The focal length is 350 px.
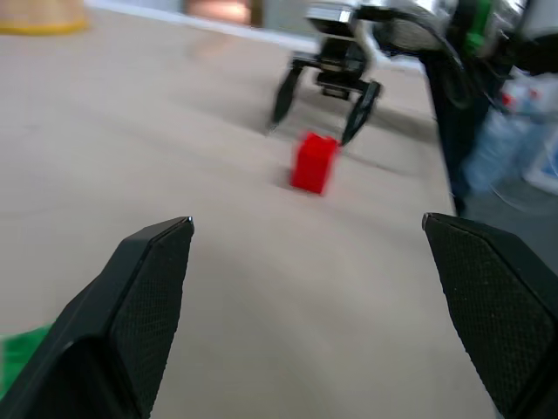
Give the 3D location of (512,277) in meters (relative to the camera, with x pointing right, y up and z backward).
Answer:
(0.045, -0.013, -0.065)

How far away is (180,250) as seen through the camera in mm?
91

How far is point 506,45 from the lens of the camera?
365mm

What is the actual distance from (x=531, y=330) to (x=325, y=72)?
367 mm

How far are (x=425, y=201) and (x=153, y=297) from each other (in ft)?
0.923

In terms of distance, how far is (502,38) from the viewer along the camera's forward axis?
36.3 cm

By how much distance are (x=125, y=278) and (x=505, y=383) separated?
7.6 cm

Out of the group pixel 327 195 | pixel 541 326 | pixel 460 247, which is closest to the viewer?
pixel 541 326

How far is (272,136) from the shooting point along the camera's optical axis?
14.17 inches

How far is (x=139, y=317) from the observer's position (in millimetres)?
65

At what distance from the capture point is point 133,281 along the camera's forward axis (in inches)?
2.54

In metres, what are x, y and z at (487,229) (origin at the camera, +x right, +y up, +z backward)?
(0.049, -0.004, -0.080)

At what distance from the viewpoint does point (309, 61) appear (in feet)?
1.227

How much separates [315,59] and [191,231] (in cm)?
32.7

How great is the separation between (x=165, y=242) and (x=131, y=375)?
1.15 inches

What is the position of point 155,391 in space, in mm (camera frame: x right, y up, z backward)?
(-26, -39, -72)

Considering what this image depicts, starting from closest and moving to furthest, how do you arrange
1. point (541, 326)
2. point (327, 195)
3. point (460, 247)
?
point (541, 326), point (460, 247), point (327, 195)

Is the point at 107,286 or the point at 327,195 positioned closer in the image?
the point at 107,286

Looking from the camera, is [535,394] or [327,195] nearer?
[535,394]

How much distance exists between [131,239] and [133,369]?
2.8cm

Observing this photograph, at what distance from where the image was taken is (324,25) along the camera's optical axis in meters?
0.327

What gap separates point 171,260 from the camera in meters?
0.084

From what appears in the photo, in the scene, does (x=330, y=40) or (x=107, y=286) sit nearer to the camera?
(x=107, y=286)
